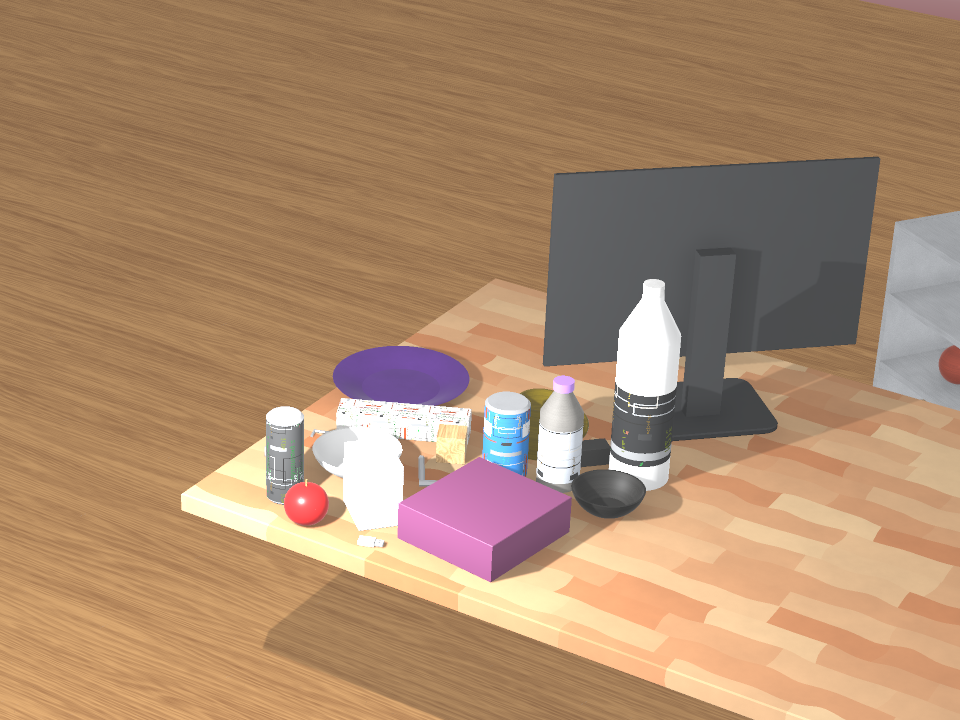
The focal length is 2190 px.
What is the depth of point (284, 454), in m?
3.052
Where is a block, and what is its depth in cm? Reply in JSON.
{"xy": [595, 452], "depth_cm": 321.6}
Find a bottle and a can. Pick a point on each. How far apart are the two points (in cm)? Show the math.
Bottle: pixel (646, 389), depth ≈ 309.3 cm
Can: pixel (284, 451), depth ≈ 305.0 cm
Gap in the image plane ≈ 51.5 cm
Depth gap = 309.3 − 305.0 = 4.3 cm
Straight-line distance = √(gap in the image plane² + depth gap²) = √(51.5² + 4.3²) = 51.7 cm
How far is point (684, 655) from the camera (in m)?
2.803
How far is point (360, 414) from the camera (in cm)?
326.4
